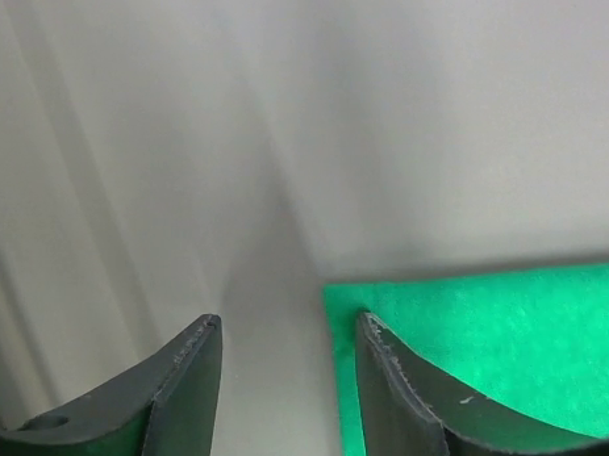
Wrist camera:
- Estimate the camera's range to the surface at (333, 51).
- Somewhere near 139 mm.
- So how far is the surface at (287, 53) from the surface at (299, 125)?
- Roughly 19 mm.
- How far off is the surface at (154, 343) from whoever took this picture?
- The depth is 157 mm.
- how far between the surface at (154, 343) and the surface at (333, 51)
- It's about 100 mm.
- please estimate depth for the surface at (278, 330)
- About 153 mm from the camera.
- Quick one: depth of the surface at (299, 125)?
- Somewhere near 143 mm.
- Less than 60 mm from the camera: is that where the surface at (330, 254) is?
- no
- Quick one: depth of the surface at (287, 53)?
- Its depth is about 140 mm.
